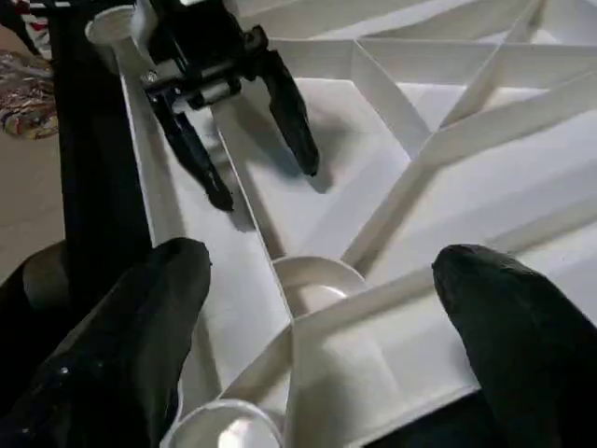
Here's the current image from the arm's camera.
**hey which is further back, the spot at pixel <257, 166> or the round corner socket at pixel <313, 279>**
the spot at pixel <257, 166>

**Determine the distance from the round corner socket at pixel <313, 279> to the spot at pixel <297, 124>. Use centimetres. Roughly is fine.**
10 centimetres

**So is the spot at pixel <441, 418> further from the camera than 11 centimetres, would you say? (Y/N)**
Y

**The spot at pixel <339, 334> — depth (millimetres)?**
197 millimetres

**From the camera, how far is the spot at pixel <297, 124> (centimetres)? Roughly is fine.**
23 centimetres

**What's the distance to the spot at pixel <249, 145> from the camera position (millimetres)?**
282 millimetres

